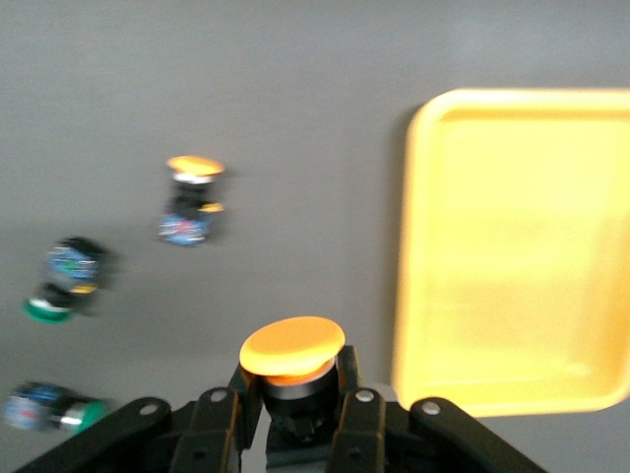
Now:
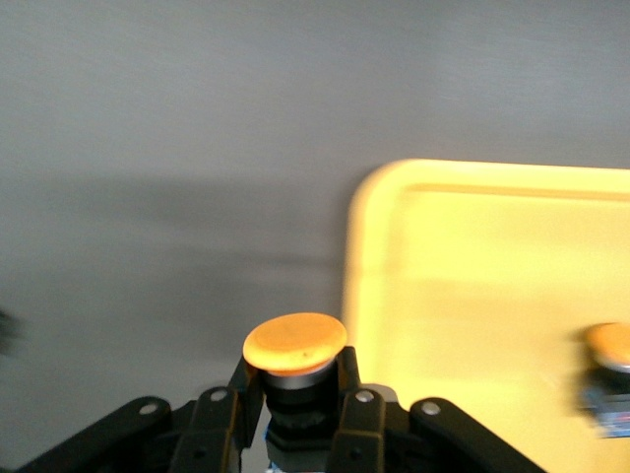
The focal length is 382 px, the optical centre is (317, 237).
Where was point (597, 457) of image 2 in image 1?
[583, 326]
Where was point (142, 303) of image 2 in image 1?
[228, 229]
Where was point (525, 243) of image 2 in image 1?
[525, 156]
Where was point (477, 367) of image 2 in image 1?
[495, 259]
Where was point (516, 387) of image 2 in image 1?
[524, 274]
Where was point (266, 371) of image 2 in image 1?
moved
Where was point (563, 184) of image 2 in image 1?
[552, 104]
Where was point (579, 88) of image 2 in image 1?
[556, 37]
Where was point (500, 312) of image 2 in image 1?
[510, 212]
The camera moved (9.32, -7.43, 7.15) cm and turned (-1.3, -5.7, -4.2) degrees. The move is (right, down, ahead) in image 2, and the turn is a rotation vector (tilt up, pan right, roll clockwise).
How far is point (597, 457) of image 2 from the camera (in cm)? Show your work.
Match in image 1: (583, 326)
Lens distortion: small
With the camera's turn undone = (583, 326) rotated by (1.3, 5.7, 4.2) degrees = (634, 346)
Shift in y = 346 - 457 = -111 px
Pixels from centre = 346 - 237 = 109 px
Depth = (focal length · move down - pixels from centre · move ahead) / shift = (382 · (-7.43) - 109 · 7.15) / (-111) = (-2838.26 - 779.35) / (-111) = -3617.61 / (-111) = 32.6 cm
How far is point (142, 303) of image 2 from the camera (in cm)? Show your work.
Match in image 1: (228, 229)
Lens distortion: small
With the camera's turn undone = (228, 229) rotated by (1.3, 5.7, 4.2) degrees = (268, 216)
Shift in x = 268 - 142 = 126 px
Pixels from centre = 268 - 317 = -49 px
Depth = (focal length · move right - pixels from centre · move ahead) / shift = (382 · 9.32 - (-49) · 7.15) / 126 = (3560.24 - (-350.35)) / 126 = 3910.59 / 126 = 31.0 cm
